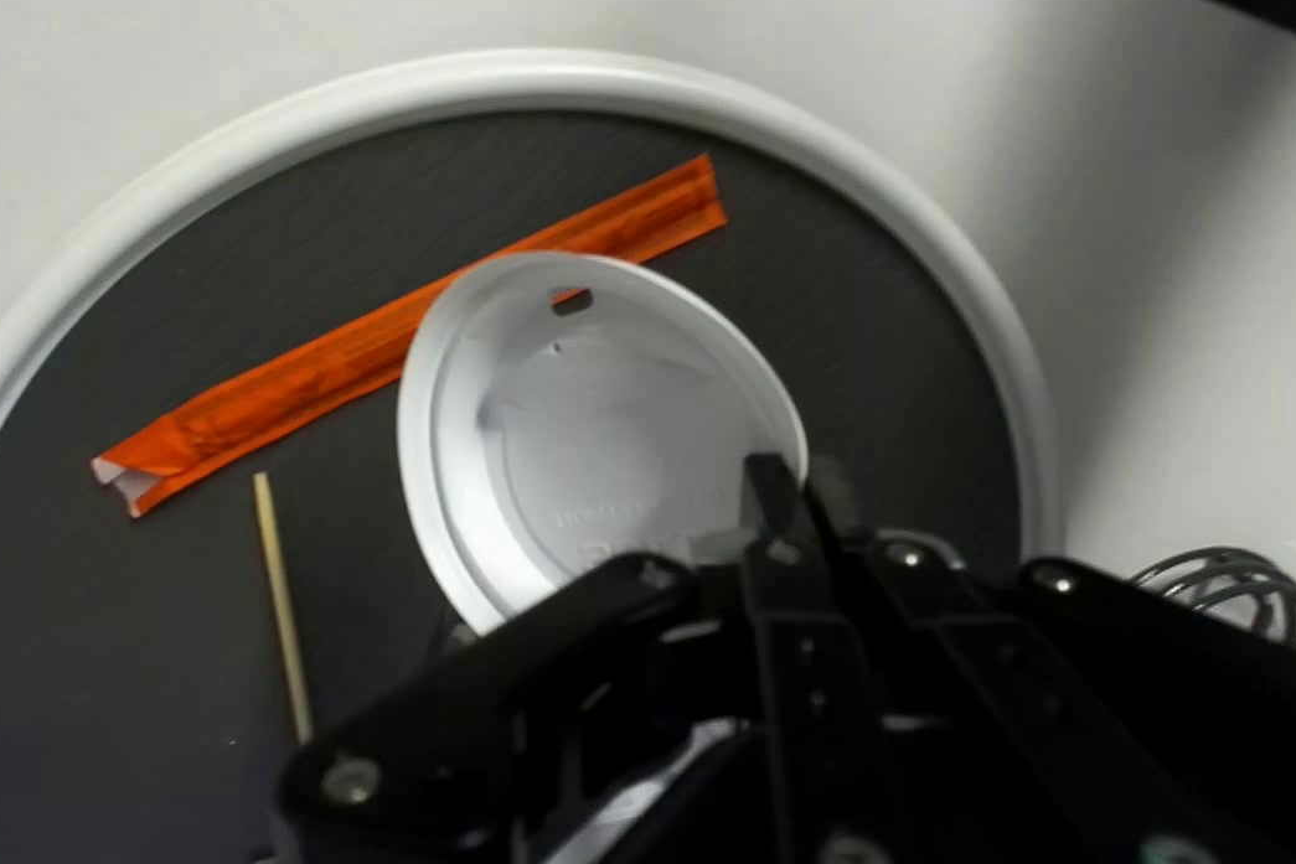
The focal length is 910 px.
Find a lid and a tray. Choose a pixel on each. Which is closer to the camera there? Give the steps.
Lid: at (605, 404), depth ≈ 18.0 cm
Tray: at (542, 81), depth ≈ 30.2 cm
Depths: 18.0 < 30.2
Closer: lid
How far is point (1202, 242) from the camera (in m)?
0.399
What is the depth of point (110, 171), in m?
0.284
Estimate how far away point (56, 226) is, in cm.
28.4
